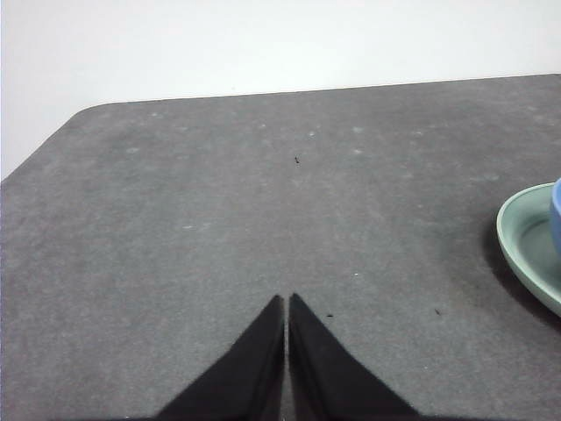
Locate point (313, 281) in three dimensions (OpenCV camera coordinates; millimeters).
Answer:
(20, 53, 300)

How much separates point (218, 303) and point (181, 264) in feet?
0.19

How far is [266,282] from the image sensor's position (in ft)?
0.98

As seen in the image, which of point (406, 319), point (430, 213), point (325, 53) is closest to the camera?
point (406, 319)

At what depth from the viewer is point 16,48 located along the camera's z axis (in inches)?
24.43

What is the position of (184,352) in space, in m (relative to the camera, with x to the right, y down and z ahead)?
(-0.064, 0.088, 0.250)

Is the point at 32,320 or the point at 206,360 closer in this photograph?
the point at 206,360

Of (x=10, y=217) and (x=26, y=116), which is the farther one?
(x=26, y=116)

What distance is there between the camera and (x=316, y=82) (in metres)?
0.70

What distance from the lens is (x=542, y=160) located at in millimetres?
448

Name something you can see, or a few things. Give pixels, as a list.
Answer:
- bowl (556, 205)

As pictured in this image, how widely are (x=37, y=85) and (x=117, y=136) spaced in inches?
8.72

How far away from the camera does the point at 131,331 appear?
266 millimetres

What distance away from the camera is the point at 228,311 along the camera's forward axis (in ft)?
0.91

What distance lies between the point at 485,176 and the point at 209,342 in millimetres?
331

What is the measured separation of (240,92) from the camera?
0.69m

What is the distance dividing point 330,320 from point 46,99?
642 millimetres

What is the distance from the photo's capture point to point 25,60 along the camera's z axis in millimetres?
631
